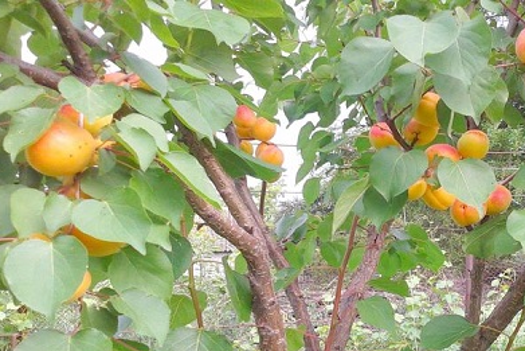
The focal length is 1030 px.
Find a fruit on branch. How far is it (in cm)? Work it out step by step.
Location: (62, 149)
Endpoints: (27, 160), (97, 140)
Apparent size = sqrt((97 - 27)**2 + (160 - 140)**2) = 73 px
Physical size ~ 4.9 cm
Depth = focal length * physical size / apparent size = 1030 * 4.9 / 73 = 69.1 cm
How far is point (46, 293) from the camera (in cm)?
65.1
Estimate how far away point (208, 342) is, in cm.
94.9
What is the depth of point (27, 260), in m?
0.65
